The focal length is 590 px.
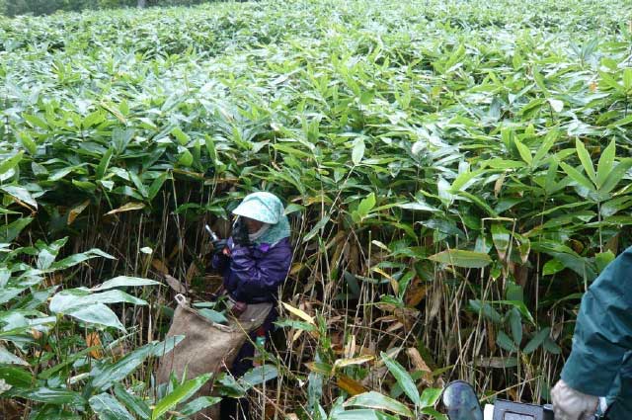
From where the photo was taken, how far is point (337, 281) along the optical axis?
106 inches

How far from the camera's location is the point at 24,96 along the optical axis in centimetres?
348

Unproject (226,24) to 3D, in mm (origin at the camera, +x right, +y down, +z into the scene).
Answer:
(-1227, -2549, 8070)

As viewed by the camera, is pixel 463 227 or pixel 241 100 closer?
pixel 463 227

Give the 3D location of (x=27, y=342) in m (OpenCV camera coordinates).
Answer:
(-0.80, 0.36, 1.62)

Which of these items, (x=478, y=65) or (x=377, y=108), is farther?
(x=478, y=65)

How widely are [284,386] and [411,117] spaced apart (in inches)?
62.4

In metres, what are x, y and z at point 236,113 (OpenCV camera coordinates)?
(-0.44, -0.54, 3.27)

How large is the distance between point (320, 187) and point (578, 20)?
18.3ft

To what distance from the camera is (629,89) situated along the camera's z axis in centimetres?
267

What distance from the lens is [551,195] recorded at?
231 centimetres

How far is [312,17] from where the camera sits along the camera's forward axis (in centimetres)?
796

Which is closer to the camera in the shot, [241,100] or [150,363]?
[150,363]

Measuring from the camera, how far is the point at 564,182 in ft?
7.32

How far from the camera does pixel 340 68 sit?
3793 millimetres

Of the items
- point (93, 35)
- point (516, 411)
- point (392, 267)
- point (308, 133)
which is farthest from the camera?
point (93, 35)

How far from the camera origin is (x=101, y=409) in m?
1.46

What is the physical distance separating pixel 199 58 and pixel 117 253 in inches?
126

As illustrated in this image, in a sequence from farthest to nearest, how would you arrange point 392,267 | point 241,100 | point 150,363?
point 241,100 > point 392,267 > point 150,363

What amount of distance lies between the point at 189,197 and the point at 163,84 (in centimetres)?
118

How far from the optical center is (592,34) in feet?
19.4

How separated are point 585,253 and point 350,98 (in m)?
1.59

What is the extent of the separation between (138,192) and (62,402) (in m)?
1.51
